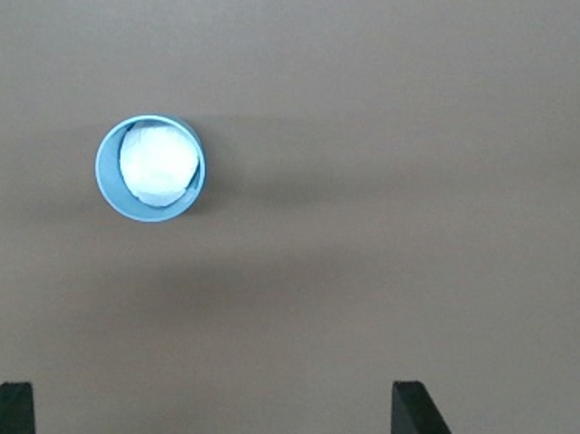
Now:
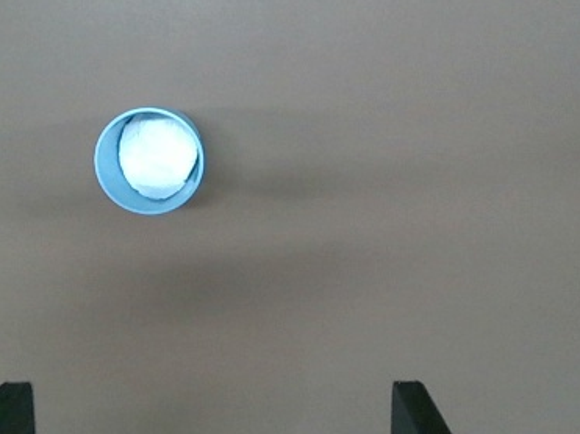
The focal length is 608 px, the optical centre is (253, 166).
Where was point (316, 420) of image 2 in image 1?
[316, 429]
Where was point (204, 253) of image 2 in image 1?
[204, 260]
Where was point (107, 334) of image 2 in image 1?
[106, 341]
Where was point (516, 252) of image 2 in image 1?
[516, 260]
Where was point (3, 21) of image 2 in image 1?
[5, 27]
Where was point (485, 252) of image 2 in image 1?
[485, 260]
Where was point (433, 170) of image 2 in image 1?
[434, 179]
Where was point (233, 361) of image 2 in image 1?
[233, 369]
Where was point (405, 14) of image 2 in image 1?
[406, 23]
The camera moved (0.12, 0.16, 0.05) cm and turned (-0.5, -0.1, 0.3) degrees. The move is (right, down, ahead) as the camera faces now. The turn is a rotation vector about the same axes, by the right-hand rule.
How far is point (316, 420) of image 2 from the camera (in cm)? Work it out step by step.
Match in image 1: (316, 429)
Lens distortion: small
Corrected for the turn = (316, 429) rotated by (0.5, 0.1, -0.3) degrees = (318, 422)
Disparity in x = 318 - 316 = 2 px, too small to triangulate
Estimated depth ≈ 60.5 cm
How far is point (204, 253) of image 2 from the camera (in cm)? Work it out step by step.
Match in image 1: (204, 260)
Lens distortion: small
Corrected for the turn = (204, 260) rotated by (0.5, 0.1, -0.3) degrees = (206, 255)
Disparity in x = 206 - 204 = 2 px, too small to triangulate
Estimated depth ≈ 56.6 cm
